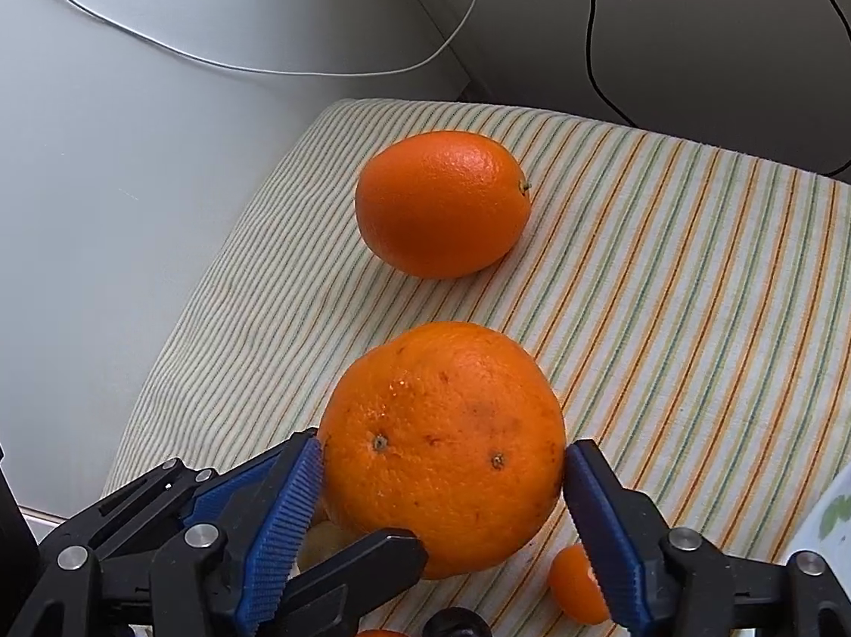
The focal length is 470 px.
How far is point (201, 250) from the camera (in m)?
0.346
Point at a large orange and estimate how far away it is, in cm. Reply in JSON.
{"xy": [443, 428], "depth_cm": 11.1}
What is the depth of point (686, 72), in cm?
30.1
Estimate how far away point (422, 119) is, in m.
0.283
